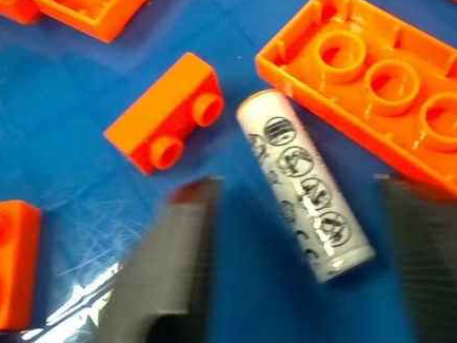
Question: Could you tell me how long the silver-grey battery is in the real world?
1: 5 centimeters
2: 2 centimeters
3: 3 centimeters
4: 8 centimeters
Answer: 1

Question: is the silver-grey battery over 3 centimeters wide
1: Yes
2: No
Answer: 2

